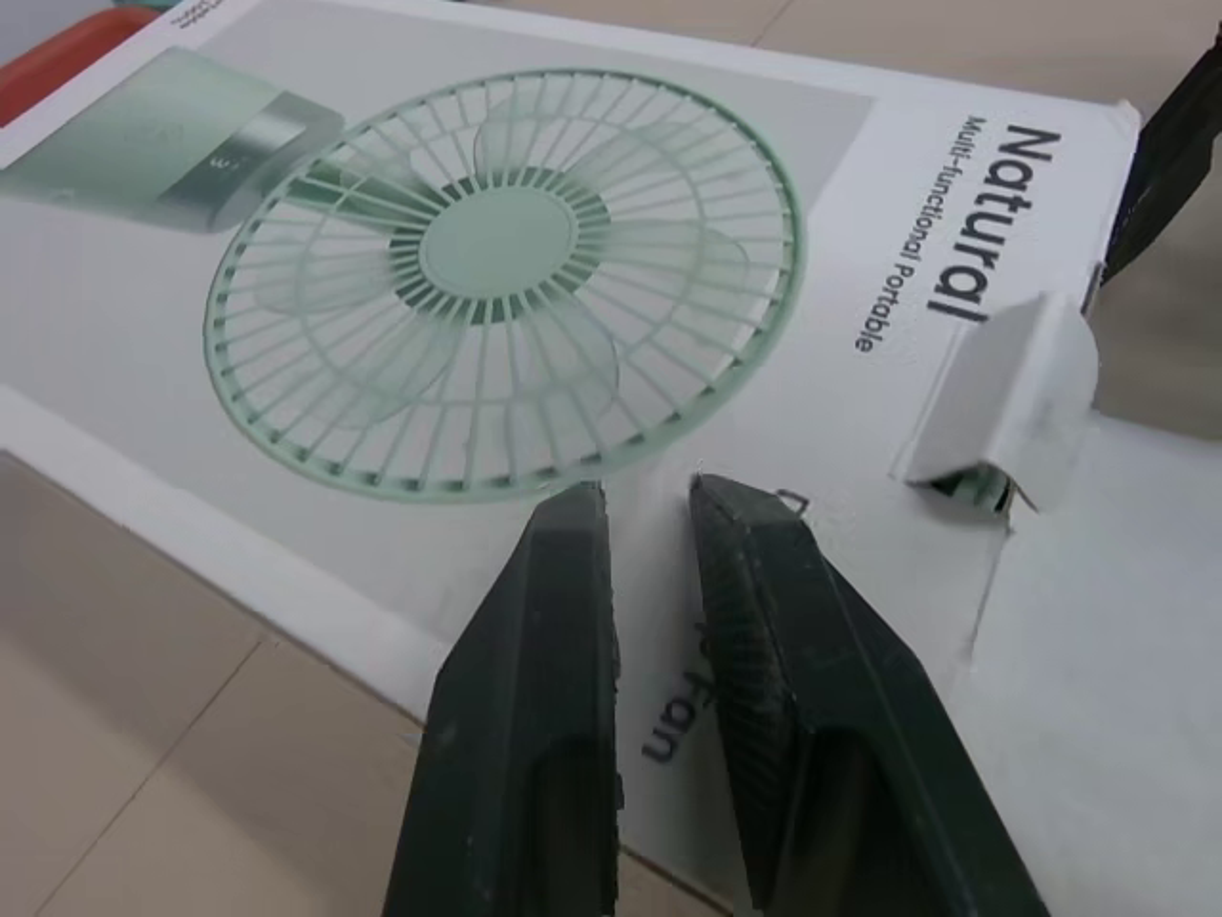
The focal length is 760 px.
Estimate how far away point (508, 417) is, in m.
0.114
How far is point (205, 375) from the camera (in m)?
0.127
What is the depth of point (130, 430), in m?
0.123
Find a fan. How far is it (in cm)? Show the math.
Location: (527, 272)
Endpoints: (207, 354), (799, 218)
Size in the image = sqrt((799 - 207)**2 + (354 - 218)**2) = 607 px
True size ~ 10.5 cm
Depth = focal length * true size / size in the image = 760 * 10.5 / 607 = 13.1 cm
